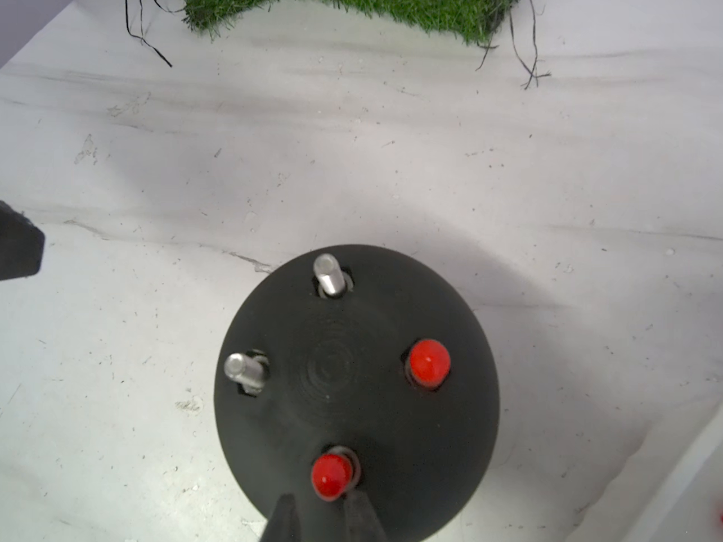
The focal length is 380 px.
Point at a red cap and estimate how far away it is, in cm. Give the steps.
Pixel: (430, 358)
Edge pixels: (415, 382), (441, 343)
Span in the image = √((441 − 415)² + (382 − 343)²) = 47 px
Actual span ≈ 1.2 cm
Depth = focal length × actual span / span in the image = 380 × 1.2 / 47 = 9.7 cm
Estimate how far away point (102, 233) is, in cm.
30.3
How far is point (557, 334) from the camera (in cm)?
21.7
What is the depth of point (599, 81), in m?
0.26
